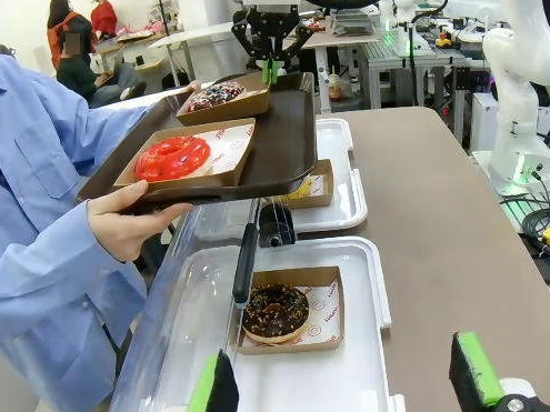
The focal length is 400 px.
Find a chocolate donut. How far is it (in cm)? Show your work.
Pixel: (277, 309)
Edge pixels: (245, 314), (308, 314)
Span in the image = 308 - 245 = 63 px
Real span: about 8.3 cm
Distance = focal length * real span / span in the image = 400 * 8.3 / 63 = 52.7 cm
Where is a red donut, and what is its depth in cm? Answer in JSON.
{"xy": [178, 157], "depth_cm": 44.5}
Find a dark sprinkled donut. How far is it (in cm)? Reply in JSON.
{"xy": [222, 92], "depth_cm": 59.6}
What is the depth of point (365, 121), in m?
1.034
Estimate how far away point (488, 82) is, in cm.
247.8
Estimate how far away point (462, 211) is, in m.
0.683
